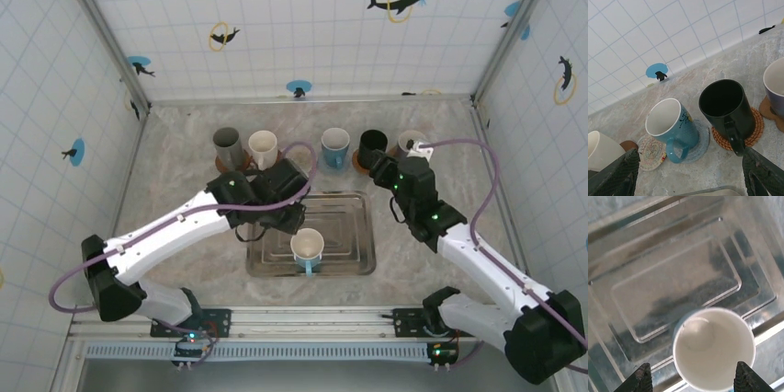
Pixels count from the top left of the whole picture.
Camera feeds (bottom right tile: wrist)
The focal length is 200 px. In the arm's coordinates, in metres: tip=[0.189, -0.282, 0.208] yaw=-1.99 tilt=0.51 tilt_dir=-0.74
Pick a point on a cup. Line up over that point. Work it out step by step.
Cup: at (714, 349)
Going straight down, the gripper lands at: (675, 339)
Offset right in the picture: about 0.061 m
Offset up in the picture: about -0.028 m
Picture right, in the arm's axes = (cos(yaw), sin(yaw)) = (cos(-1.99), sin(-1.99)) = (-0.407, -0.913)
Picture up, in the arm's axes = (-sin(yaw), cos(yaw)) = (0.913, -0.407)
Move = offset right * picture right + offset up * picture up = 0.061 * (-0.407, -0.913) + (-0.028) * (0.913, -0.407) = (-0.050, -0.044) m
Target = tip + move = (0.189, -0.282) + (-0.050, -0.044) = (0.139, -0.326) m
Distance to move = sqrt((-0.050)^2 + (-0.044)^2) = 0.067 m
Lined up to begin with (within 0.02 m)? 0.067 >= 0.02, so no
